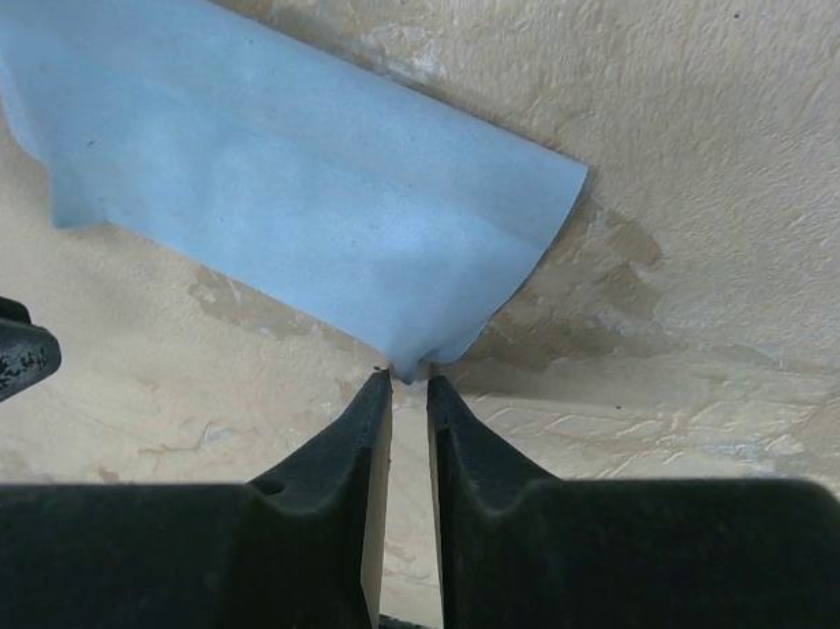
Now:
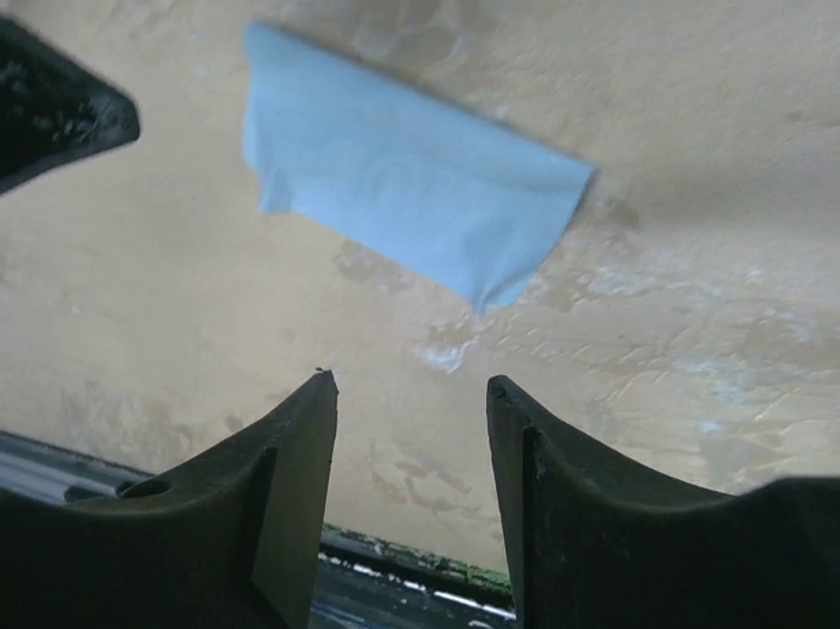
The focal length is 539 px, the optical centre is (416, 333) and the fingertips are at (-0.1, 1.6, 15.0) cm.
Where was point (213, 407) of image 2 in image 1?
[77, 457]
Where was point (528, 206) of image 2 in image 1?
[475, 229]
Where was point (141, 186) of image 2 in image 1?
out of view
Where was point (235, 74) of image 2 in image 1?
out of view
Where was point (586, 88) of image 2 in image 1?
[577, 20]
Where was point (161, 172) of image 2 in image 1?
out of view
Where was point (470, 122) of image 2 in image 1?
[368, 86]
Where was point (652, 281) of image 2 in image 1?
[672, 338]
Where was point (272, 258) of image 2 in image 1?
[100, 286]
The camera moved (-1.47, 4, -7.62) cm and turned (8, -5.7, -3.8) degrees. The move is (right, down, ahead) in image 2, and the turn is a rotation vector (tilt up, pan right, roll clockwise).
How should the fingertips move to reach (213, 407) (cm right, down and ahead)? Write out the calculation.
Same point in image 1: (77, 457)
Lens distortion: small
With the camera's turn undone = (77, 457) rotated by (-8, 5.7, 3.8) degrees = (127, 509)
Shift in y = 509 − 407 = 102 px
Pixels from centre = 509 − 333 = 176 px
Depth = (focal length × move down − pixels from centre × move ahead) ÷ shift = (539 × 4 − 176 × (-7.62)) ÷ 102 = (2156 − (-1341.12)) ÷ 102 = 3497.12 ÷ 102 = 34.3 cm
Right of the camera = (x − centre x) × depth ÷ focal length = (213 − 416) × 34.3 ÷ 539 = -12.9 cm
Down from the camera = (y − centre y) × depth ÷ focal length = (407 − 333) × 34.3 ÷ 539 = 4.7 cm
Offset = (right, down, depth) − fingertips = (-12.9, 4.7, 34.3) − (-0.1, 1.6, 15.0) = (-12.8, 3.1, 19.3) cm
Between the fingers? no
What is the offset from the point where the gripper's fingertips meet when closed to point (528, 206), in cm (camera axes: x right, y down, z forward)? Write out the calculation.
Same point in image 1: (475, 229)
Lens distortion: small
With the camera's turn undone = (475, 229) rotated by (-8, 5.7, 3.8) degrees = (533, 310)
Shift in y = 310 − 206 = 104 px
Pixels from centre = 310 − 333 = -23 px
Depth = (focal length × move down − pixels from centre × move ahead) ÷ shift = (539 × 4 − (-23) × (-7.62)) ÷ 104 = (2156 − 175.26) ÷ 104 = 1980.74 ÷ 104 = 19.0 cm
Right of the camera = (x − centre x) × depth ÷ focal length = (528 − 416) × 19.0 ÷ 539 = 3.9 cm
Down from the camera = (y − centre y) × depth ÷ focal length = (206 − 333) × 19.0 ÷ 539 = -4.5 cm
Offset = (right, down, depth) − fingertips = (3.9, -4.5, 19.0) − (-0.1, 1.6, 15.0) = (4.0, -6.1, 4.0) cm
Between the fingers? no
